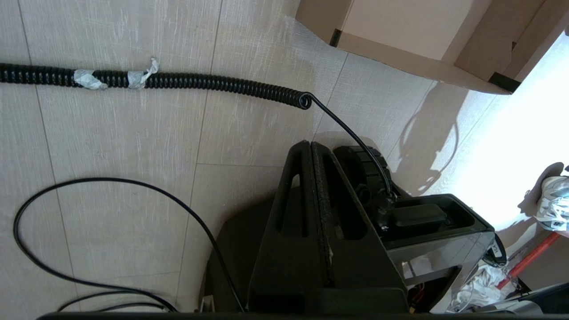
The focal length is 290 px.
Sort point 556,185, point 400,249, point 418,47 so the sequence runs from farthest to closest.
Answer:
point 556,185, point 418,47, point 400,249

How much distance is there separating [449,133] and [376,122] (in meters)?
0.211

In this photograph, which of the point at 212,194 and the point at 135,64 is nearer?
the point at 135,64

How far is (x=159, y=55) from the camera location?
36.8 cm

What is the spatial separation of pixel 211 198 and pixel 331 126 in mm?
256

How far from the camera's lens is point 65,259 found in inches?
21.23

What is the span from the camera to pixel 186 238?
0.595 m

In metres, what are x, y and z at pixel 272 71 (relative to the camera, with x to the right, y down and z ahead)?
(-0.012, -0.133, 0.424)

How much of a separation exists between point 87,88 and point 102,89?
0.017 m

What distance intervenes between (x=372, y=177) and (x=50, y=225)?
1.727ft

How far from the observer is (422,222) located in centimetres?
38.0

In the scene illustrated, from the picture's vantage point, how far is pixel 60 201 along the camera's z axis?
1.509 ft

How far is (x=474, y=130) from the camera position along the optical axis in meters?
0.652

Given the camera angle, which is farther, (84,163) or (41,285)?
(41,285)

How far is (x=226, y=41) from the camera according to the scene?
38.0cm

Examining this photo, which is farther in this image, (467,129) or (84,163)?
(467,129)

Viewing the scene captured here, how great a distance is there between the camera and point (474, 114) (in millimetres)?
620

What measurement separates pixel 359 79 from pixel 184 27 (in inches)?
10.84

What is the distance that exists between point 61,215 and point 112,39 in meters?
0.311

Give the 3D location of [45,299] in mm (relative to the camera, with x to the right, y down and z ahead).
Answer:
(-472, 276, 591)

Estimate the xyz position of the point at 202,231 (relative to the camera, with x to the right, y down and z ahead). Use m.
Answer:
(-0.159, 0.140, 0.596)

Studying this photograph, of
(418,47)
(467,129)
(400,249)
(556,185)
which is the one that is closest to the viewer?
(400,249)

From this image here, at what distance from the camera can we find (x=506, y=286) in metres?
1.298
